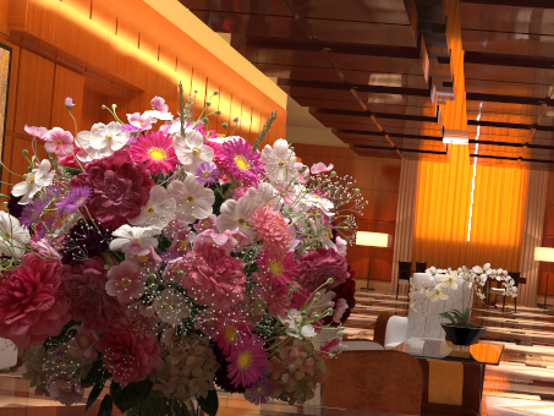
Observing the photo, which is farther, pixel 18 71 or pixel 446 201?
pixel 446 201

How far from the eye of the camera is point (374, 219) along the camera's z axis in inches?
1140

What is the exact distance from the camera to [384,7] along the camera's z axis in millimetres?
9713

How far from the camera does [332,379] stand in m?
5.73

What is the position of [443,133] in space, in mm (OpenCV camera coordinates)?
(3183, -1419, 20630)

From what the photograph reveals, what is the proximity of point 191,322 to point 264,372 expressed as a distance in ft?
0.49

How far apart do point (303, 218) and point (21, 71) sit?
825 cm

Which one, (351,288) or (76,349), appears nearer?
(76,349)

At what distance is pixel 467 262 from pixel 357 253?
296 centimetres

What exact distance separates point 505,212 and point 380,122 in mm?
10566

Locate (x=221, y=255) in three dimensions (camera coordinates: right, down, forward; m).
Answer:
(-0.09, 0.08, 1.74)

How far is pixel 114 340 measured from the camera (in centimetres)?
177

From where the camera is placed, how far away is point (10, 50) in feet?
31.6

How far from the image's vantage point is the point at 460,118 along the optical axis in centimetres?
2390

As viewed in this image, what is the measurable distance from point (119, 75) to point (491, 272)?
579 cm

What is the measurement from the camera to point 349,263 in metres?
29.0

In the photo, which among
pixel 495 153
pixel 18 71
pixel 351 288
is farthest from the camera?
pixel 495 153

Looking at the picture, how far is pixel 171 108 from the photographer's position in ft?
46.4

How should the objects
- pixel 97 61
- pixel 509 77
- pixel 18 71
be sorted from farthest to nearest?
pixel 509 77 → pixel 97 61 → pixel 18 71

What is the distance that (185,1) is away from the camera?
1040 cm

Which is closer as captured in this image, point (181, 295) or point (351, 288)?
point (181, 295)

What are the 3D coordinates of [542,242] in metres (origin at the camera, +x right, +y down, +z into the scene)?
(7.00, 0.91, 28.10)

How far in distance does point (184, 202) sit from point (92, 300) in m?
0.21
